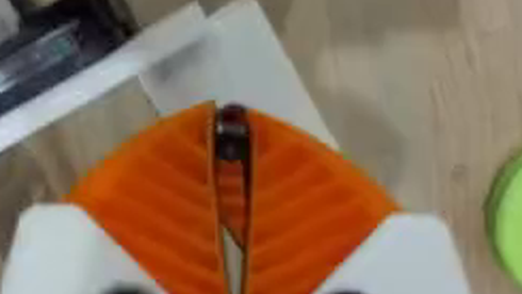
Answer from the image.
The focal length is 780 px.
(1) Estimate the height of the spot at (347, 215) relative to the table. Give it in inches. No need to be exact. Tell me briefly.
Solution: The spot at (347, 215) is 11 inches above the table.
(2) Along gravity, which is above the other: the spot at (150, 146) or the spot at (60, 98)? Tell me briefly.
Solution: The one that's higher is the spot at (150, 146).
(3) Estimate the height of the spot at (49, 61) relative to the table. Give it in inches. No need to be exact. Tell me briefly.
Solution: The spot at (49, 61) is 8 inches above the table.
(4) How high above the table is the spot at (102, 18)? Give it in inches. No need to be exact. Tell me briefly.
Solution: The spot at (102, 18) is 8 inches above the table.
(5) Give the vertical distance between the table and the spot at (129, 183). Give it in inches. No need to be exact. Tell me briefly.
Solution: Relative to the table, the height of the spot at (129, 183) is 10 inches.
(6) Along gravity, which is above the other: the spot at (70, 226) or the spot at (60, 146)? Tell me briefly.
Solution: Of the spot at (70, 226) and the spot at (60, 146), the spot at (70, 226) is higher.
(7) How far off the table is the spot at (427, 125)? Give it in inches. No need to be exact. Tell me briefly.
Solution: Relative to the table, the height of the spot at (427, 125) is 0 inches.
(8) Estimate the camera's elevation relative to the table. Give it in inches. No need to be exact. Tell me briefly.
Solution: The lens's height over the table is 16 inches.
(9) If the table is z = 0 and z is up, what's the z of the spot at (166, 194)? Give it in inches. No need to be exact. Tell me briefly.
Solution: The spot at (166, 194) is 10 inches above the table.
